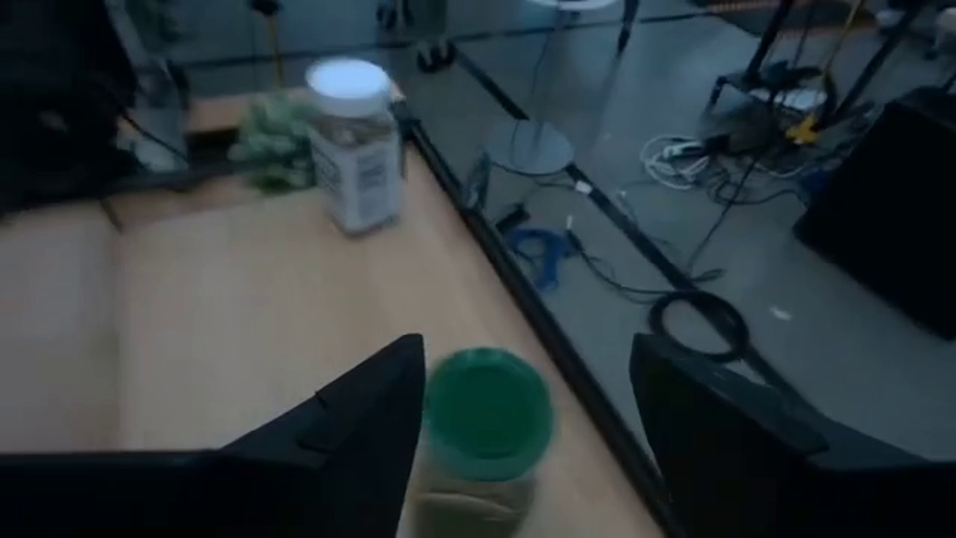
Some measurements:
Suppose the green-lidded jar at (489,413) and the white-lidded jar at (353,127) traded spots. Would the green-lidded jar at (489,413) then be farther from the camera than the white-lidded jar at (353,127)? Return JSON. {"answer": "yes"}
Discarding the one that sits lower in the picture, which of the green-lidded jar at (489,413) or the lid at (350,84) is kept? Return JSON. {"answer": "the lid"}
